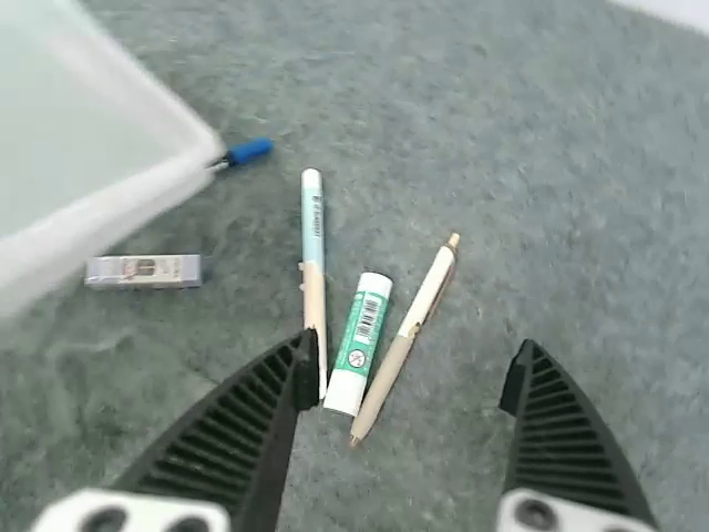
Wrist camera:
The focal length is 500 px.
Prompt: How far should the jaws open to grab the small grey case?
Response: 1.8 centimetres

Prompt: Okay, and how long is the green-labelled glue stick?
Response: close to 8.4 centimetres

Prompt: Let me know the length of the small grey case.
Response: 6.6 centimetres end to end.

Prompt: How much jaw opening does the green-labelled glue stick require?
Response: Best guess: 2.0 centimetres.

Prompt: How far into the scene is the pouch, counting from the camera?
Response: Maybe 31.4 centimetres.

